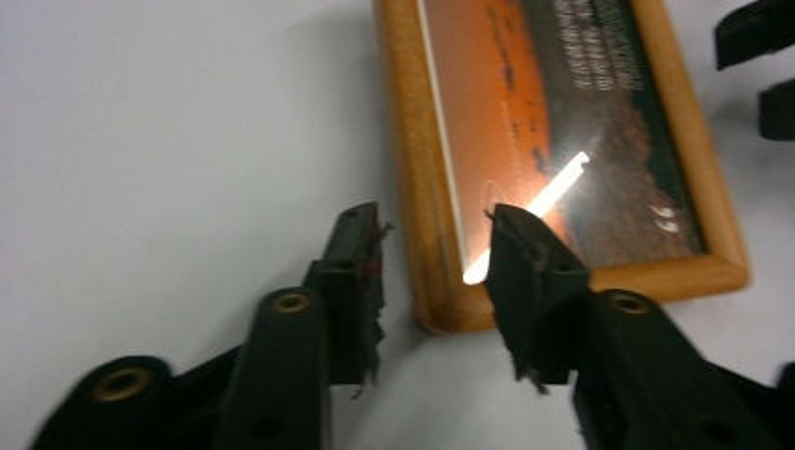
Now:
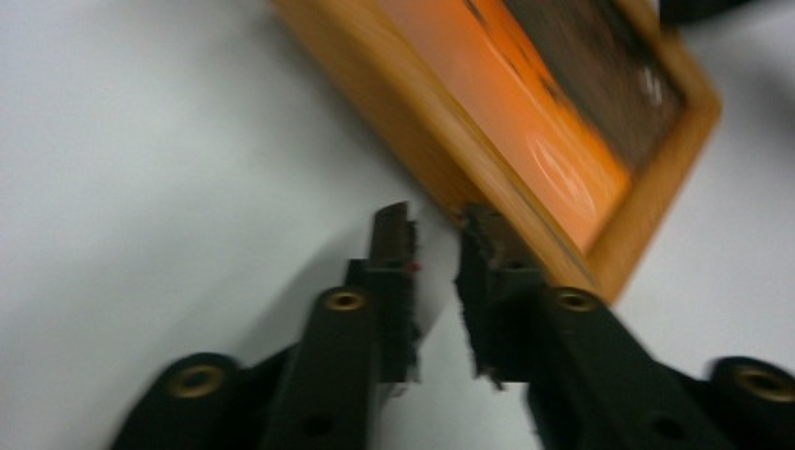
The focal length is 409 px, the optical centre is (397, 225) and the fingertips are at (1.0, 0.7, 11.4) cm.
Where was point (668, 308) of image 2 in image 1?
[774, 325]
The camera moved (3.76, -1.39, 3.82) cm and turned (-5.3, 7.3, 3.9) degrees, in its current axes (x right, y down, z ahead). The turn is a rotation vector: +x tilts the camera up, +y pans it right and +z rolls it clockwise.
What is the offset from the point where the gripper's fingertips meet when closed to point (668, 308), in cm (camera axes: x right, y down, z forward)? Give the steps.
Same point in image 1: (774, 325)
Lens distortion: small
With the camera's turn undone = (774, 325) rotated by (5.3, -7.3, -3.9) degrees = (687, 257)
Disparity in y = 257 - 308 = -51 px
Pixels from centre = 257 - 225 = 32 px
Depth = (focal length * move down - pixels from centre * move ahead) / disparity = (409 * (-1.39) - 32 * 3.82) / (-51) = (-568.51 - 122.24) / (-51) = -690.75 / (-51) = 13.5 cm
Right of the camera = (x - centre x) * depth / focal length = (668 - 397) * 13.5 / 409 = 8.9 cm
Down from the camera = (y - centre y) * depth / focal length = (308 - 225) * 13.5 / 409 = 2.7 cm
From the fingertips = (right, down, depth) - fingertips = (8.9, 2.7, 13.5) - (1.0, 0.7, 11.4) = (7.9, 2.0, 2.1) cm
Between the fingers? no
